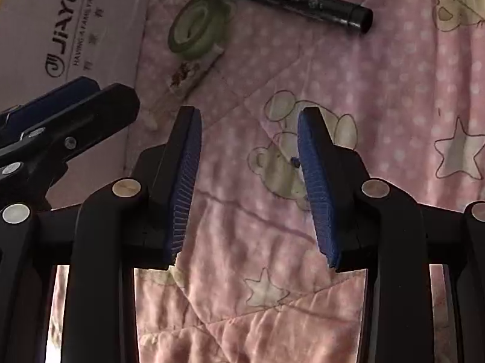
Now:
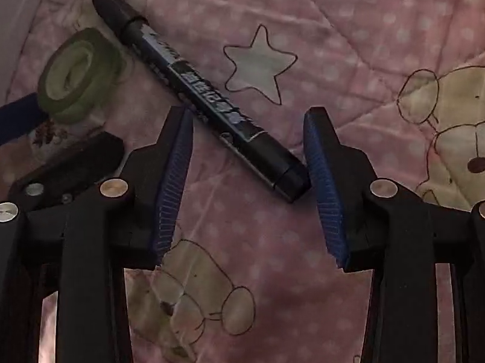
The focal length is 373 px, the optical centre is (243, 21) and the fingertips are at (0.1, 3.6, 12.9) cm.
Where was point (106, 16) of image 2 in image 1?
out of view
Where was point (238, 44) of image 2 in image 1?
out of view
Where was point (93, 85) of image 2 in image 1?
[210, 27]
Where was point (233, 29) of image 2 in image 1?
out of view
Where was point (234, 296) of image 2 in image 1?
[340, 123]
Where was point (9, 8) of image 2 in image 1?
[128, 5]
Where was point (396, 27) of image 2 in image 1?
out of view
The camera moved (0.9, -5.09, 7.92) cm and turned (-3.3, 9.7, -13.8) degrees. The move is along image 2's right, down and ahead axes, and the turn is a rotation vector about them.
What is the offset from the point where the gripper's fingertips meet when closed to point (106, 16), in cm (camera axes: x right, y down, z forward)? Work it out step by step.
In image 1: out of view, so can't triangulate
Depth by eye ≈ 17.1 cm
Right of the camera ≈ -6.6 cm
Down from the camera ≈ -0.2 cm
From the fingertips = (right, down, depth) − fingertips = (-6.6, -0.2, 17.1) − (0.1, 3.6, 12.9) = (-6.7, -3.8, 4.2) cm
Between the fingers? no
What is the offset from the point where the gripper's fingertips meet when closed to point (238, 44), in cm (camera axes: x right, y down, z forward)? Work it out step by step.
In image 1: out of view, so can't triangulate
Depth by eye ≈ 14.8 cm
Right of the camera = (x − centre x) × depth / focal length = (238 − 243) × 14.8 / 373 = -0.2 cm
Down from the camera = (y − centre y) × depth / focal length = (44 − 21) × 14.8 / 373 = 0.9 cm
From the fingertips = (right, down, depth) − fingertips = (-0.2, 0.9, 14.8) − (0.1, 3.6, 12.9) = (-0.3, -2.7, 1.9) cm
Between the fingers? no
